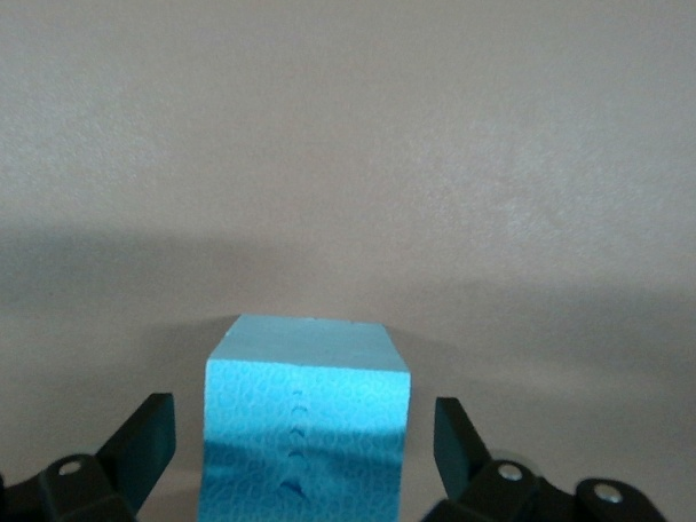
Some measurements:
Robot, is the light blue block under 10 cm from your finger tips?
[A] Yes
[B] No
[A]
